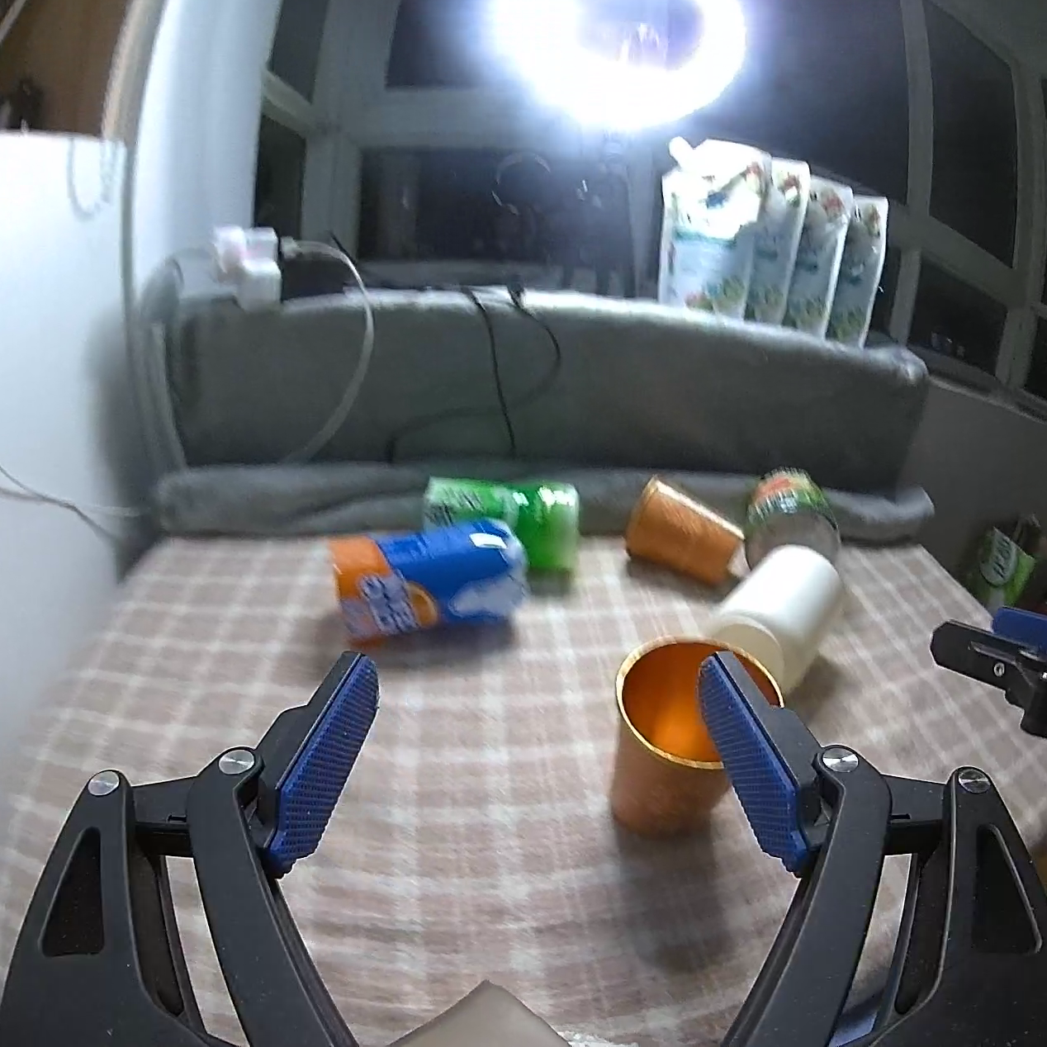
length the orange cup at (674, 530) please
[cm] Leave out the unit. 8.6
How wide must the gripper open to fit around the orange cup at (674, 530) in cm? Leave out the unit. 5.6
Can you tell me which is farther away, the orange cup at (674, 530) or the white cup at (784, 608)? orange cup
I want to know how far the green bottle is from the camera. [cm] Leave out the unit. 37.1
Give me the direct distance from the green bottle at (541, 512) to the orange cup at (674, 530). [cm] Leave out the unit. 10.5
